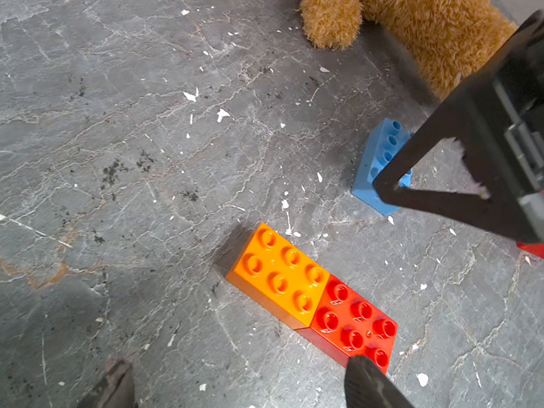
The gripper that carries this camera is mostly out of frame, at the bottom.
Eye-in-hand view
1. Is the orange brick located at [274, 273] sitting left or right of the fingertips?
right
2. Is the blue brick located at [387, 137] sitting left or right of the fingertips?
right
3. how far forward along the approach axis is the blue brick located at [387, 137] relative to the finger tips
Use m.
approx. 0.169 m
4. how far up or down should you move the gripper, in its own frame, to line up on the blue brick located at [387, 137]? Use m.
up by 0.021 m
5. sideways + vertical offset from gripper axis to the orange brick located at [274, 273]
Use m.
right by 0.016 m / down by 0.020 m
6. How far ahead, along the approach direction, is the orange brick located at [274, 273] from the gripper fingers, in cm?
approx. 7.3 cm
